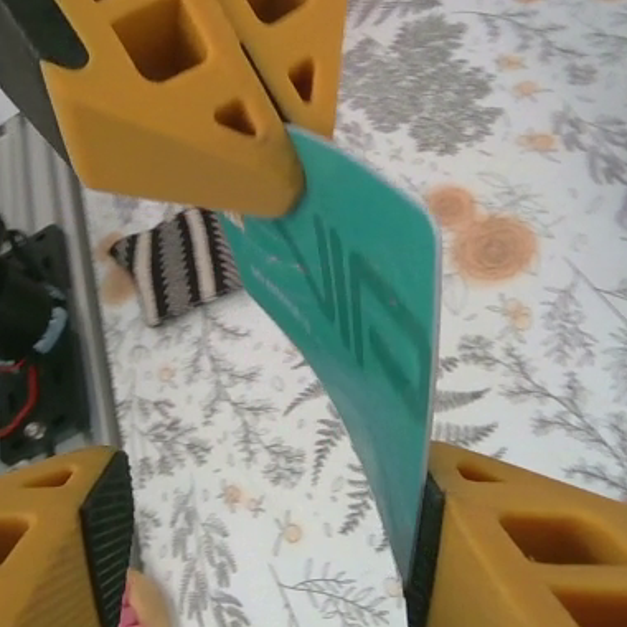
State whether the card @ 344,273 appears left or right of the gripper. right
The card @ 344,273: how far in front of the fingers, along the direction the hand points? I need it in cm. 1.1
